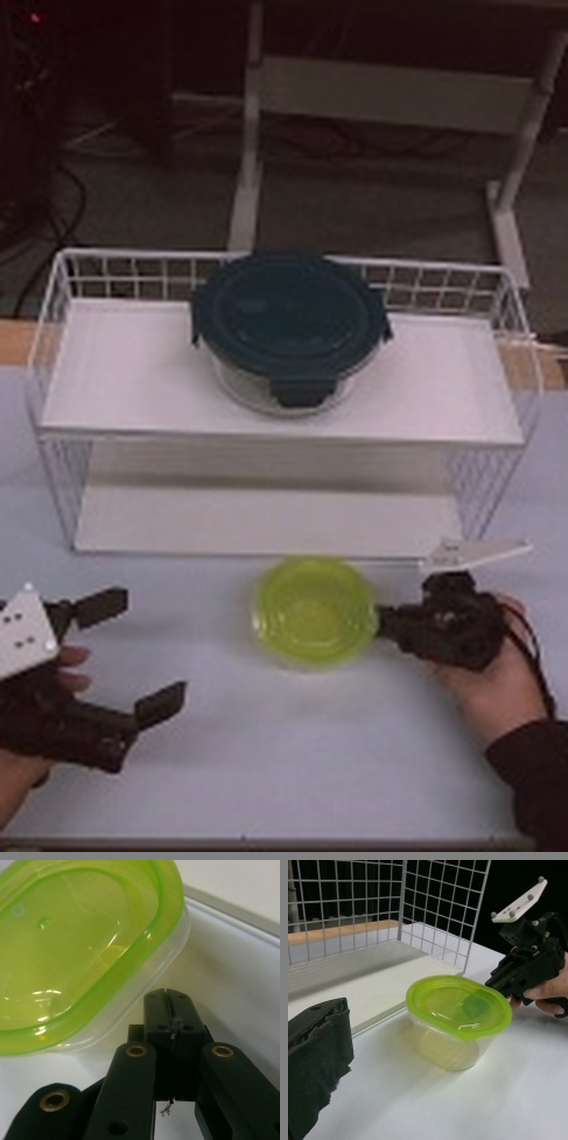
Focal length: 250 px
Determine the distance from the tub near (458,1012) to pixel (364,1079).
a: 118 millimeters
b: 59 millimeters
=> a: 118 millimeters
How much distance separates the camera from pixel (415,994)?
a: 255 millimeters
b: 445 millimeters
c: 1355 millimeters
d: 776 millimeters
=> a: 255 millimeters
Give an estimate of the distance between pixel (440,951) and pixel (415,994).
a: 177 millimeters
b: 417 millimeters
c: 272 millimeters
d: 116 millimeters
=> c: 272 millimeters
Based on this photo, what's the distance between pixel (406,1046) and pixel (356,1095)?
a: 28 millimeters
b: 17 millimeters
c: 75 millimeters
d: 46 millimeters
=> c: 75 millimeters
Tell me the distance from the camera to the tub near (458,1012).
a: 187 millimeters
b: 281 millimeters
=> b: 281 millimeters
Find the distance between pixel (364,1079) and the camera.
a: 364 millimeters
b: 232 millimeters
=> b: 232 millimeters
